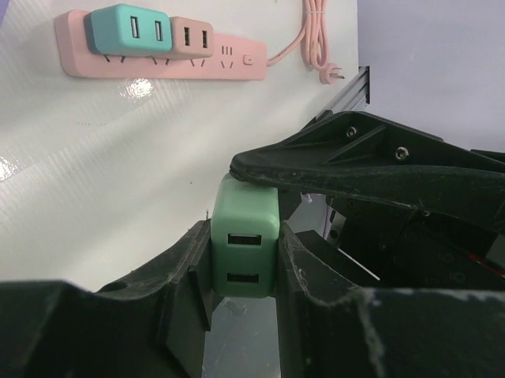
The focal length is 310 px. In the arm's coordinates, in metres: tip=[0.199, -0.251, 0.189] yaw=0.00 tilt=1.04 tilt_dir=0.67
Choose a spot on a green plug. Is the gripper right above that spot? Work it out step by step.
Green plug: pixel (245, 248)
Where the gripper would land: (76, 167)
Error right in the picture ≈ -0.035 m, ignoring height (the point only appears right of the landing spot because of the viewpoint)
Error up in the picture ≈ 0.012 m, ignoring height (the point only appears below the landing spot because of the viewpoint)
Picture right, in the arm's axes = (cos(yaw), sin(yaw)) = (cos(0.00), sin(0.00)) = (1.000, 0.000)
Picture up, in the arm's axes = (-sin(yaw), cos(yaw)) = (0.000, 1.000)
Move = error right × picture right + error up × picture up = -0.035 × (1.000, 0.000) + 0.012 × (0.000, 1.000) = (-0.035, 0.012) m
New position = tip + move = (0.199, -0.251) + (-0.035, 0.012) = (0.164, -0.239) m
Length of the move = √((-0.035)² + 0.012²) = 0.037 m
Lined up (within 0.02 m)? 0.037 ≥ 0.02, so no
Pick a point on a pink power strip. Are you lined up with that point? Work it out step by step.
Pink power strip: pixel (229, 59)
Where the gripper would land: (76, 167)
Error right in the picture ≈ 0.158 m
Error up in the picture ≈ 0.091 m
Picture right, in the arm's axes = (cos(yaw), sin(yaw)) = (cos(0.00), sin(0.00)) = (1.000, 0.000)
Picture up, in the arm's axes = (-sin(yaw), cos(yaw)) = (0.000, 1.000)
Move = error right × picture right + error up × picture up = 0.158 × (1.000, 0.000) + 0.091 × (0.000, 1.000) = (0.158, 0.091) m
New position = tip + move = (0.199, -0.251) + (0.158, 0.091) = (0.357, -0.160) m
Length of the move = √(0.158² + 0.091²) = 0.182 m
Lined up (within 0.02 m)? 0.182 ≥ 0.02, so no
